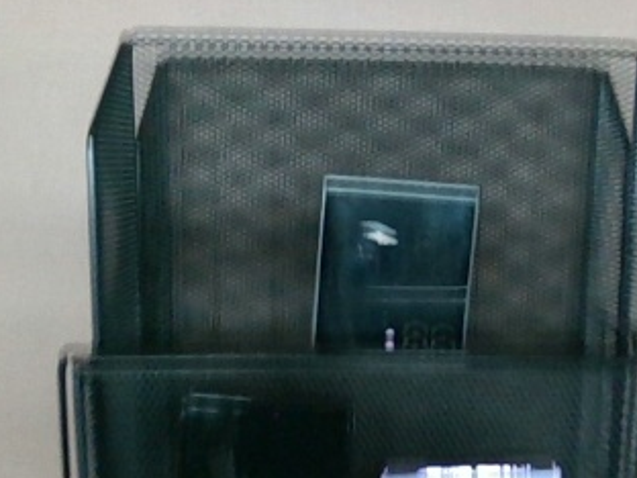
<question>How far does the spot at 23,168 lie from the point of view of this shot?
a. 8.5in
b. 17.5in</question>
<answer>b. 17.5in</answer>
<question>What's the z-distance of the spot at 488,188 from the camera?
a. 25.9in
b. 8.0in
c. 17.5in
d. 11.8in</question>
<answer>c. 17.5in</answer>
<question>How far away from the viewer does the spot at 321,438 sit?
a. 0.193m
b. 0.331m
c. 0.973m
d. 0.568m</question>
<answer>b. 0.331m</answer>
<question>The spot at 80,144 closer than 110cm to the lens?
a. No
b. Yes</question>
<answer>b. Yes</answer>
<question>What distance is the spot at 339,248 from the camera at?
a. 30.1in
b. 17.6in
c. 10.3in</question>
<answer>b. 17.6in</answer>
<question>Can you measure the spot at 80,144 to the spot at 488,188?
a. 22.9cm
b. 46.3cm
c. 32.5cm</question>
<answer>a. 22.9cm</answer>
